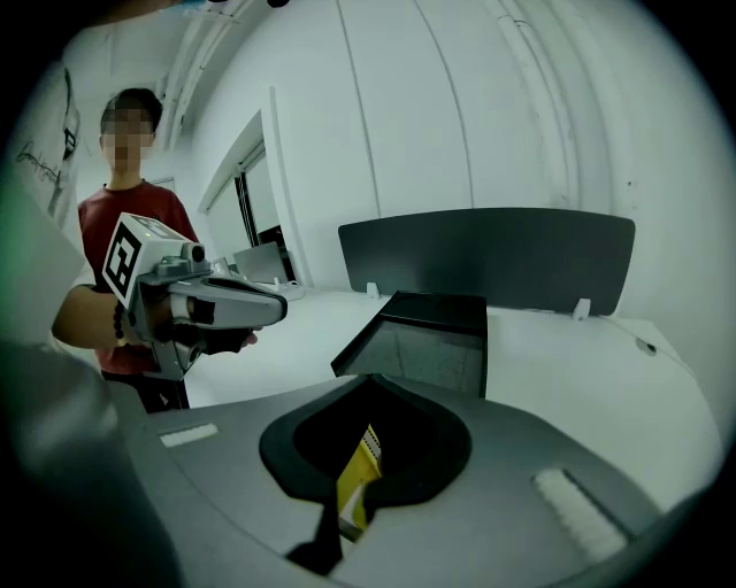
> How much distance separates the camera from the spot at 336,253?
73.9cm.
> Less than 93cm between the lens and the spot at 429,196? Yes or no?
Yes.
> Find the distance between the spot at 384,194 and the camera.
53.5cm.
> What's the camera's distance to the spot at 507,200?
36.5cm.
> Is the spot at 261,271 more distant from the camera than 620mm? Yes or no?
Yes.
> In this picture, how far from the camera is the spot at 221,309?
11.5cm.
